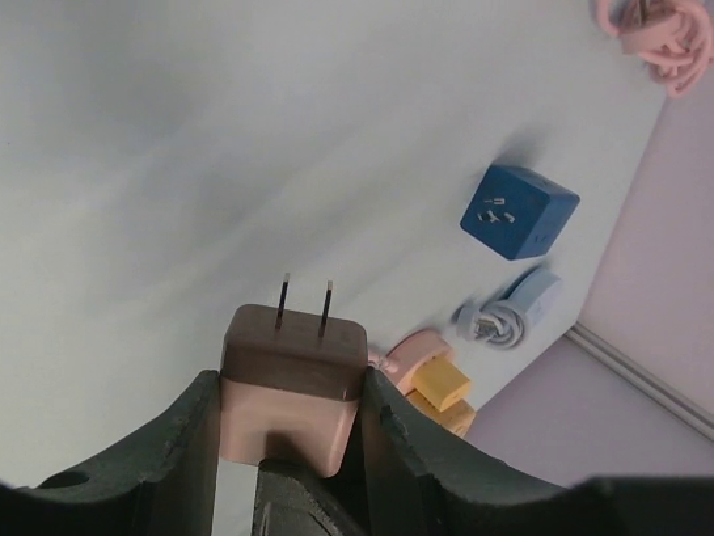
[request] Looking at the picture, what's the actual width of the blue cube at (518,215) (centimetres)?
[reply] 7.8
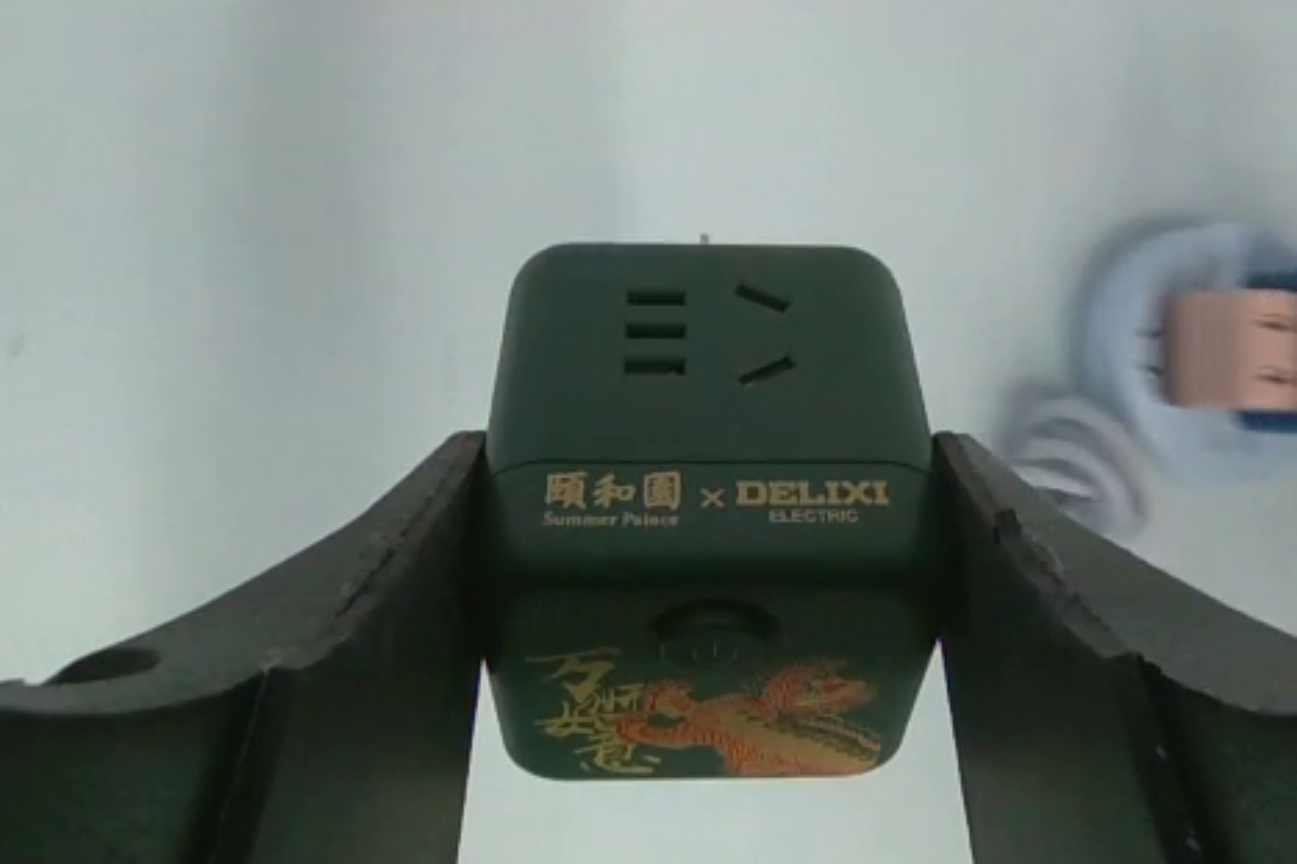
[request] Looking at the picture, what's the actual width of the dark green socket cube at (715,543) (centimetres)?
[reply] 4.9
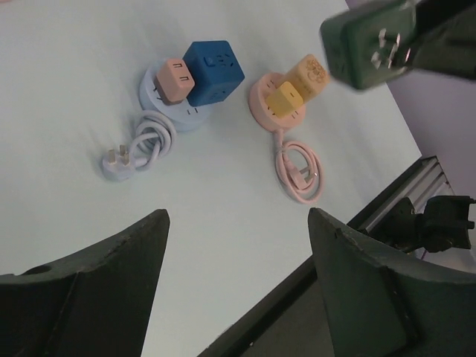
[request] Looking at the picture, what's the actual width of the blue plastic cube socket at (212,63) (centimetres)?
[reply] 6.6
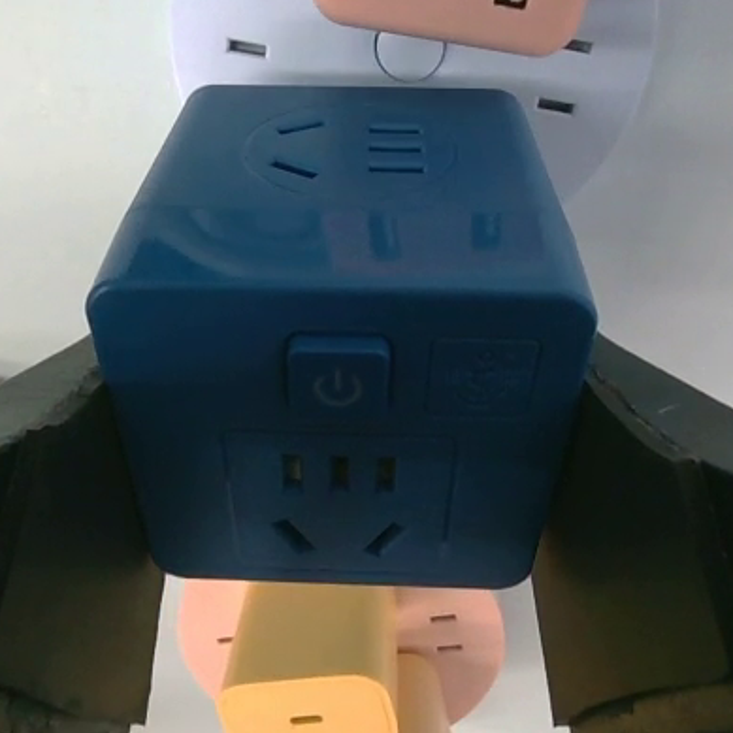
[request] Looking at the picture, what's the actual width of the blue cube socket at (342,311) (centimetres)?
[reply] 6.3
